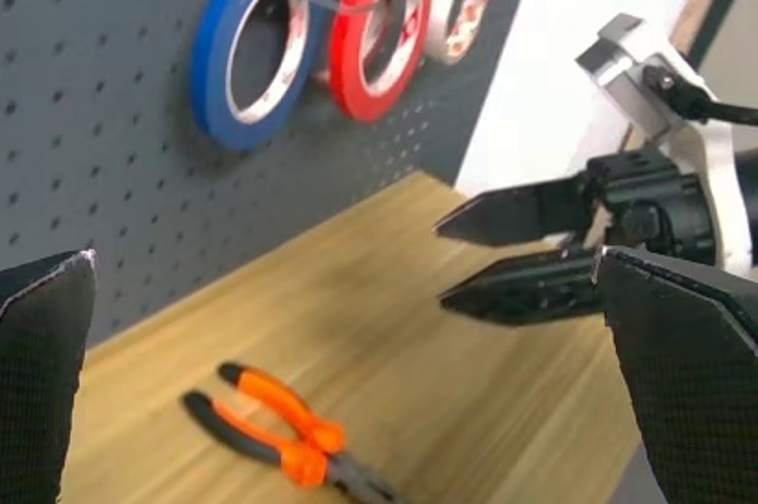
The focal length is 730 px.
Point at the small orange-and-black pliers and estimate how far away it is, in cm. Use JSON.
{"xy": [315, 458], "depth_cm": 40.6}
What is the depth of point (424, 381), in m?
0.490
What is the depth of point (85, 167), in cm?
36.4
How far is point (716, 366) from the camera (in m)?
0.076
